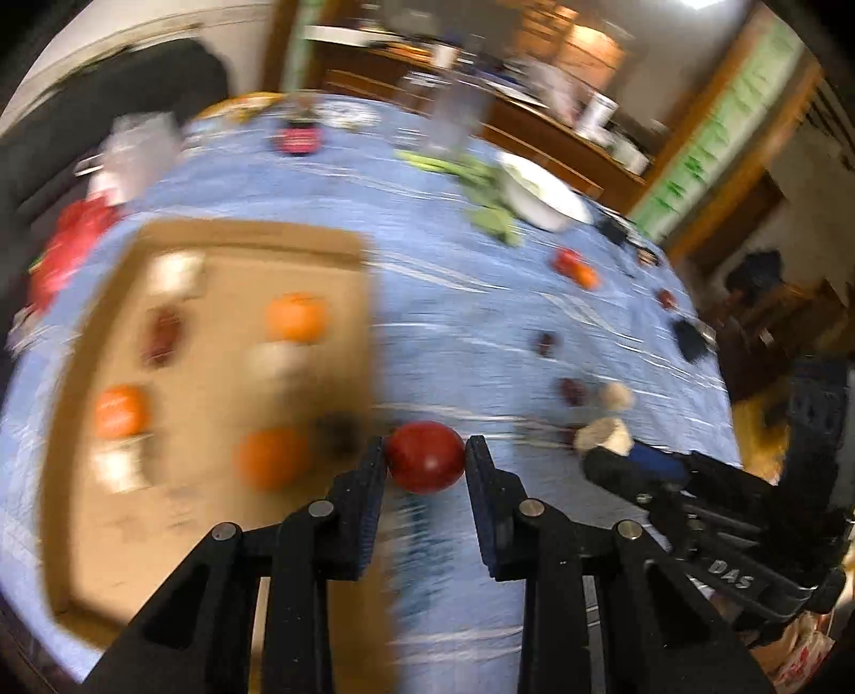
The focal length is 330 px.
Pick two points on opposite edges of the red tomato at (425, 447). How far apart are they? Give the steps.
Physical span: about 2.9 cm
Edge pixels: (425, 421), (425, 494)
Span in the image = 494 - 421 = 73 px
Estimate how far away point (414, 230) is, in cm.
32.2
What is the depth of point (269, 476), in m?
0.148
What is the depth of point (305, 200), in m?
0.277
